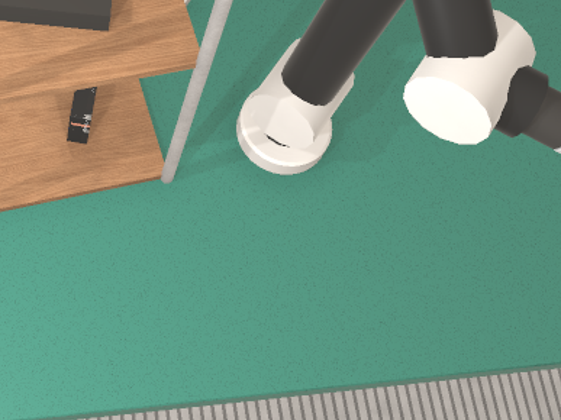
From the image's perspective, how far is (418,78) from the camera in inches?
47.69

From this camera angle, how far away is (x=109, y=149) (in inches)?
61.86

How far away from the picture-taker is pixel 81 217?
1537mm

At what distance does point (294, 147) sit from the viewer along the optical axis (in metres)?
1.551

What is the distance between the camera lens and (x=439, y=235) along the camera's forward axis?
64.69 inches

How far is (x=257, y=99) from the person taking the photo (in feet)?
4.948

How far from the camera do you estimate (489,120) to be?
3.951 feet

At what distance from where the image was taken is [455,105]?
1.213 metres
